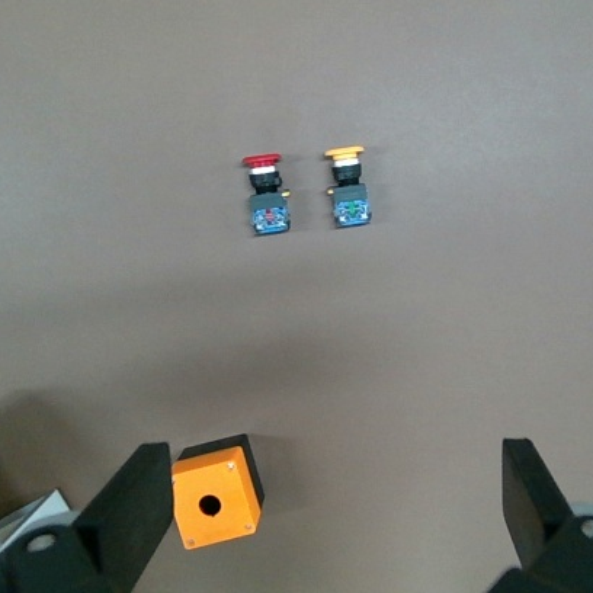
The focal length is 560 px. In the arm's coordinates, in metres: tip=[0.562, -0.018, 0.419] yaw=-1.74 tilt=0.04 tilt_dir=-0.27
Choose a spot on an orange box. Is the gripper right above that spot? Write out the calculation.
Orange box: at (217, 483)
Where the gripper would land: (358, 271)
Gap right in the image ≈ -0.139 m
Gap up in the image ≈ -0.199 m
Image right, in the arm's axes = (cos(yaw), sin(yaw)) = (cos(-1.74), sin(-1.74)) = (-0.168, -0.986)
Image up, in the arm's axes = (-sin(yaw), cos(yaw)) = (0.986, -0.168)
Move = gap right × image right + gap up × image up = -0.139 × (-0.168, -0.986) + (-0.199) × (0.986, -0.168) = (-0.173, 0.170) m
New position = tip + move = (0.562, -0.018) + (-0.173, 0.170) = (0.389, 0.152) m
Length of the move = √((-0.173)² + 0.170²) = 0.243 m
Lined up (within 0.02 m)? 0.243 ≥ 0.02, so no
